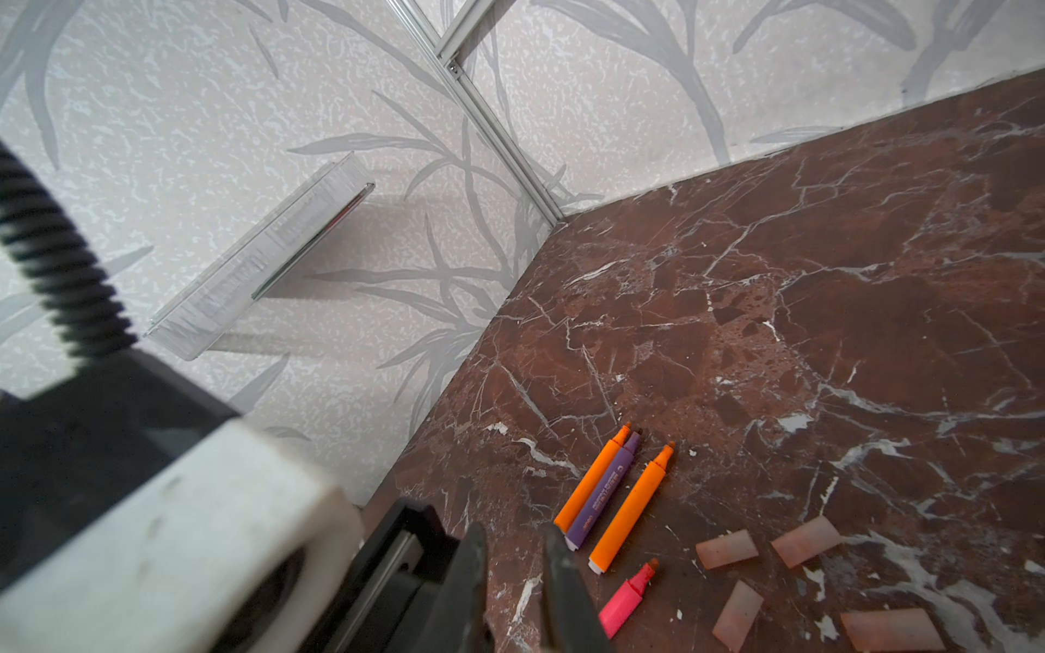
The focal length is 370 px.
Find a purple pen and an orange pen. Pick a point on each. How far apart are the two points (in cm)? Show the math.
Purple pen: pixel (622, 461), depth ~ 34.7 cm
Orange pen: pixel (640, 495), depth ~ 31.4 cm
Gap in the image plane ~ 1.7 cm
Depth gap = 34.7 - 31.4 = 3.3 cm
Total distance = sqrt(gap in the image plane**2 + depth gap**2) = sqrt(1.7**2 + 3.3**2) = 3.7 cm
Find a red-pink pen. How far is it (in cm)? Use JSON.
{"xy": [626, 599], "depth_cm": 27.2}
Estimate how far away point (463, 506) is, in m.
0.47
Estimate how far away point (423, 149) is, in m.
0.73
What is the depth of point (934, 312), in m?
0.27
